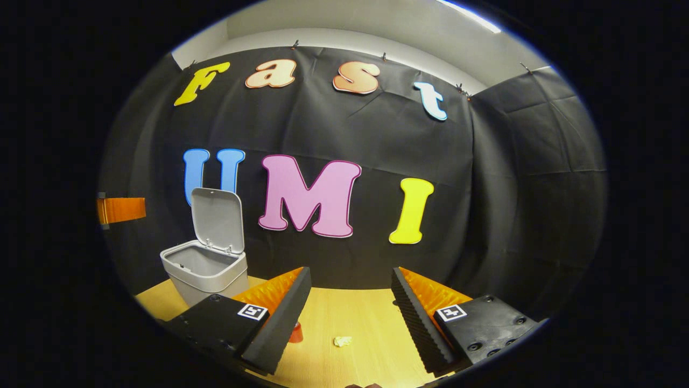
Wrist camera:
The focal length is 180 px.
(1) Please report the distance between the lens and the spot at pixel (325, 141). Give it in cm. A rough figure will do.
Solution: 58cm from the camera.
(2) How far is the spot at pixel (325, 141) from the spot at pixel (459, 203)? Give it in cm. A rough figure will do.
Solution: It comes to 69cm.
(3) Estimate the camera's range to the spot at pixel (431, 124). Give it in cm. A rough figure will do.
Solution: Looks like 69cm.
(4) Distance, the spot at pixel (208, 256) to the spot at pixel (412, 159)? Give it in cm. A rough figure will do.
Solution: About 84cm, straight-line.
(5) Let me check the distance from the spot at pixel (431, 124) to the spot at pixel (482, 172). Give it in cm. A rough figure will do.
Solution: Looks like 38cm.
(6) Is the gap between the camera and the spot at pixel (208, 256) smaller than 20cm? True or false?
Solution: false
